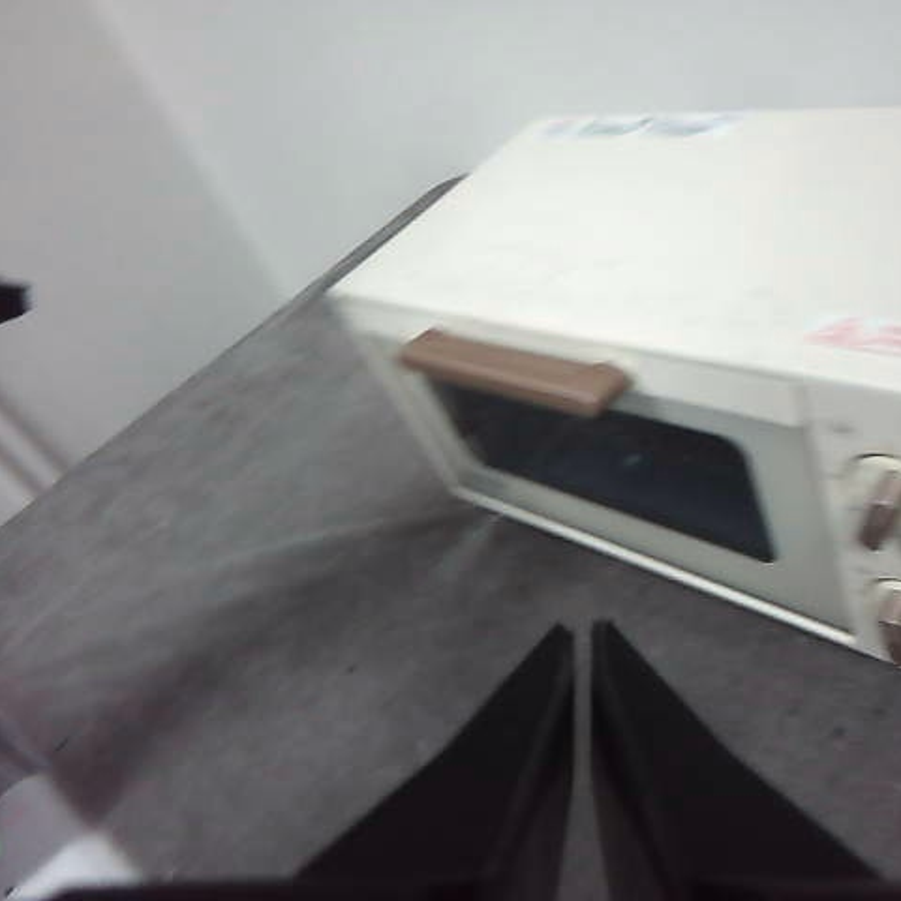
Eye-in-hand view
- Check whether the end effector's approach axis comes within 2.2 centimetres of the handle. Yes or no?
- no
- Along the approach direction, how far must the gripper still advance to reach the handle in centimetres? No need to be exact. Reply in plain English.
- Measured along the approach axis, the fingertips are short of the handle by 25 centimetres.
